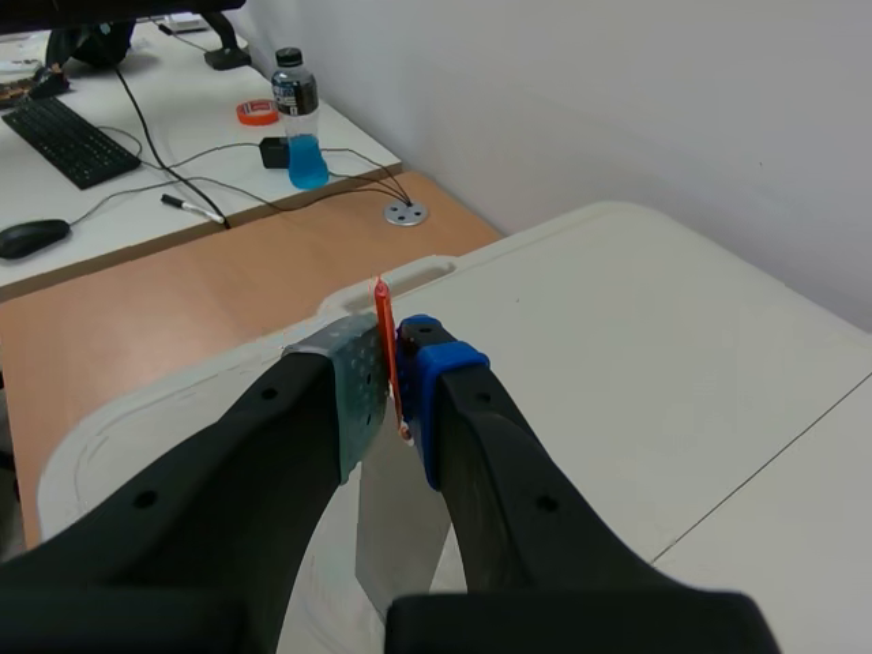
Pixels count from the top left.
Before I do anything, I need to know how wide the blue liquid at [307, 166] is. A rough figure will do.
Something like 6 cm.
